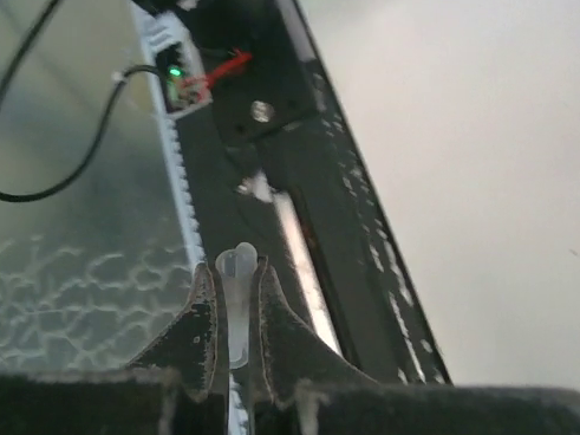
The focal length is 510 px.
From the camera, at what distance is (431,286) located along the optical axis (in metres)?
0.296

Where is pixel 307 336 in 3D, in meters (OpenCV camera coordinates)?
(0.003, 0.022, 0.093)

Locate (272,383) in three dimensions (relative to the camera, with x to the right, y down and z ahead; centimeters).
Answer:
(-0.3, 2.2, 6.9)

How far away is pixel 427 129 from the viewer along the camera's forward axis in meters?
0.323

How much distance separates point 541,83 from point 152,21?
0.988 ft

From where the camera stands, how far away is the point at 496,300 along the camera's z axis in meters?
0.283

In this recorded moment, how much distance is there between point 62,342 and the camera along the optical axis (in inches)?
14.23

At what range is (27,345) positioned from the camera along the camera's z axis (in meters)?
0.370

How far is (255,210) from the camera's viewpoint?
34.0cm

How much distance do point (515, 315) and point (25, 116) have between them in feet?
1.391

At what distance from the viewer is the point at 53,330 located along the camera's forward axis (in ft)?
1.205

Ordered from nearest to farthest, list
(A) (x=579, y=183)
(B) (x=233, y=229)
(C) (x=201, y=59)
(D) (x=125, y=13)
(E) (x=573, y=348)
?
(E) (x=573, y=348) → (A) (x=579, y=183) → (B) (x=233, y=229) → (C) (x=201, y=59) → (D) (x=125, y=13)

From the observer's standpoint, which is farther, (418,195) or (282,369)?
(418,195)

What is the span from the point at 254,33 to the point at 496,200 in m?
0.200

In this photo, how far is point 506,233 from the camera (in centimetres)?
29.1

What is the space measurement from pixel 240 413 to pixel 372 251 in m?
0.229

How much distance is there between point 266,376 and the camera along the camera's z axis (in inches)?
2.86

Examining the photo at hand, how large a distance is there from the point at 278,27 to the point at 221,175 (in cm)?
11.8

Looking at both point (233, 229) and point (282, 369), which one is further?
point (233, 229)

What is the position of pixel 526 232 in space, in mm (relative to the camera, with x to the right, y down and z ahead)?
(128, 8, 288)

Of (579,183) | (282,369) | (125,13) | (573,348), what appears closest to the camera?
(282,369)

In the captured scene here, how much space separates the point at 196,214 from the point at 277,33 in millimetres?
144

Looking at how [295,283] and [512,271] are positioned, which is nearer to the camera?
[512,271]
